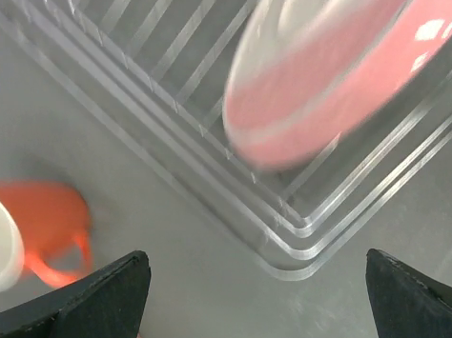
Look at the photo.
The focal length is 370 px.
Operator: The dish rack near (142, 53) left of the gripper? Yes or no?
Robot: Yes
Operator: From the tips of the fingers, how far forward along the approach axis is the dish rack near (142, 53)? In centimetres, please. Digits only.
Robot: 24.6
